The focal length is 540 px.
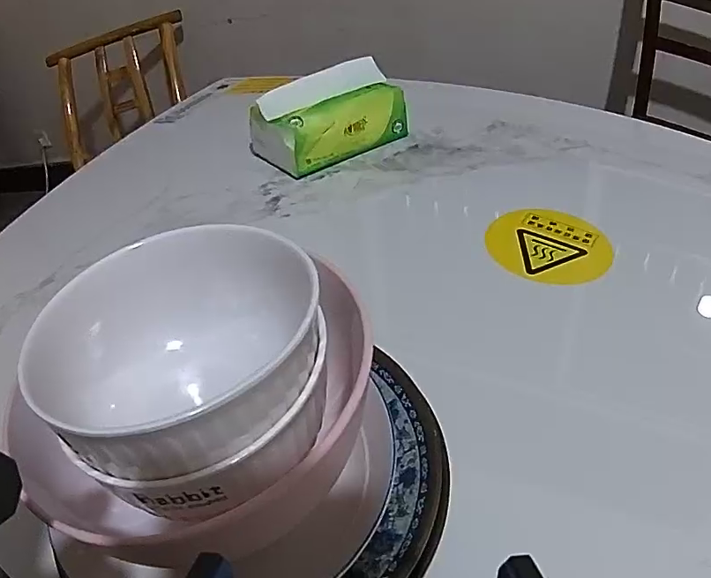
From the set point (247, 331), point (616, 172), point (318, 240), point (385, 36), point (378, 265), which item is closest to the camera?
point (247, 331)

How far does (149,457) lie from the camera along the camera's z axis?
145 millimetres

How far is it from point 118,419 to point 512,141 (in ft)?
1.544

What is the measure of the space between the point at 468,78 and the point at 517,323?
1037 millimetres

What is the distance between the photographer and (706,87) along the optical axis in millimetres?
944

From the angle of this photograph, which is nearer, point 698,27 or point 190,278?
point 190,278

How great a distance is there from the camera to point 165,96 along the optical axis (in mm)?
1505

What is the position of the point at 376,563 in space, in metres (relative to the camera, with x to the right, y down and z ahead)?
(0.008, 0.109, 0.198)

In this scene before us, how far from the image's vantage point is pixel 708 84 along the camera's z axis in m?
0.936

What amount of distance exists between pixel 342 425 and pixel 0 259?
21.32 inches

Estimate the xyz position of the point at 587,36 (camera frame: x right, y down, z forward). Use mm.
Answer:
(485, -577, 1016)

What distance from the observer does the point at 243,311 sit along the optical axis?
8.88 inches

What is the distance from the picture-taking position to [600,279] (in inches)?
13.99

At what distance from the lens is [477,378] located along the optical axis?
29.8 cm

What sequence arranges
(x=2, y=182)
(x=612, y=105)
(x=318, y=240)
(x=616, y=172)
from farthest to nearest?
(x=2, y=182)
(x=612, y=105)
(x=616, y=172)
(x=318, y=240)

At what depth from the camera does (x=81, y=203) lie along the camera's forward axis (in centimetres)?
57.9

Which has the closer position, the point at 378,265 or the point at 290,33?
the point at 378,265

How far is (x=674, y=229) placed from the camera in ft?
1.306

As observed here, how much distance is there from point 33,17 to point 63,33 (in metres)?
0.182

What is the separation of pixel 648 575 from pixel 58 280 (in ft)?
1.661

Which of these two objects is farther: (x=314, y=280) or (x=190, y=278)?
(x=190, y=278)

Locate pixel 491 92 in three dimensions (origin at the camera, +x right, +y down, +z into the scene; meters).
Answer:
(0.171, -0.263, 0.661)

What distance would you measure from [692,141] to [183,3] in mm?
1370
